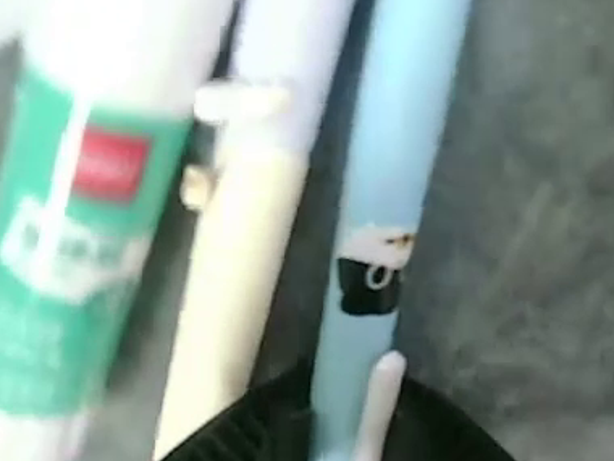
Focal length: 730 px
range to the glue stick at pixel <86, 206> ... 9.7 centimetres
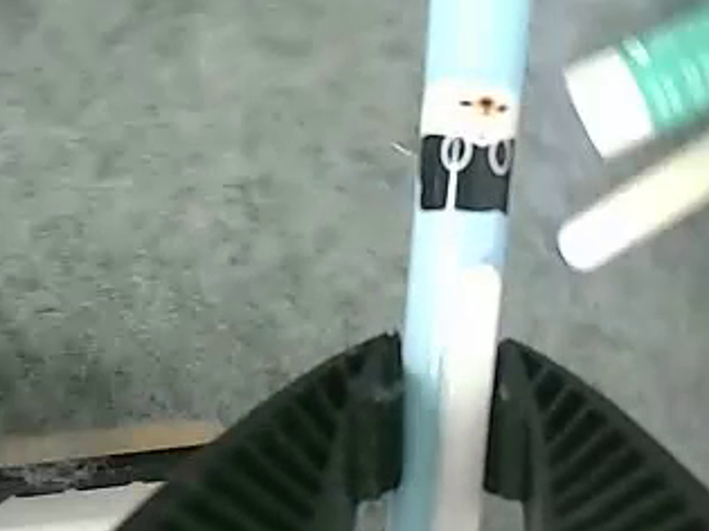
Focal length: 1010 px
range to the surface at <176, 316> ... 24.9 centimetres
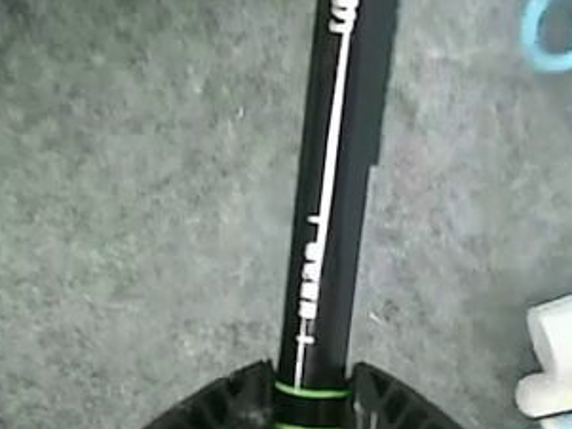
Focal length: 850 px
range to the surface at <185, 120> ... 21.9 centimetres
